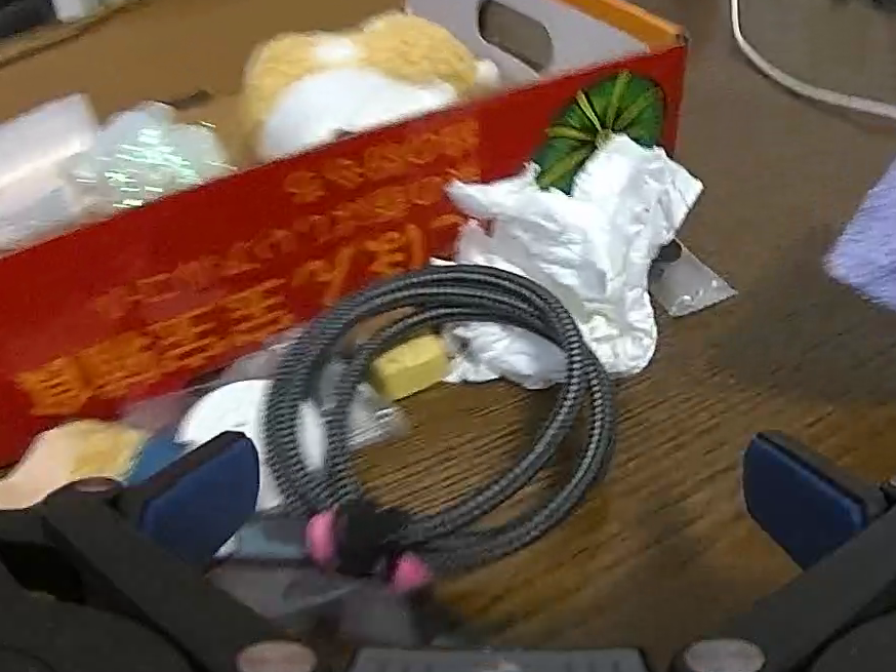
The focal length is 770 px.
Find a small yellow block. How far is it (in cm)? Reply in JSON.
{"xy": [410, 368], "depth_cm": 22.0}
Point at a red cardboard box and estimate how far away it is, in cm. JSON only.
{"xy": [220, 271], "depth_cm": 20.4}
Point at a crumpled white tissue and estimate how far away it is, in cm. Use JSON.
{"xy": [589, 230], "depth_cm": 20.3}
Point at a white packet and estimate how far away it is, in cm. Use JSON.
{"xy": [15, 168], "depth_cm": 27.4}
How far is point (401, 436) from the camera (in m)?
0.21
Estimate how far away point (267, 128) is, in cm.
27.8
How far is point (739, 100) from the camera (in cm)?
38.1
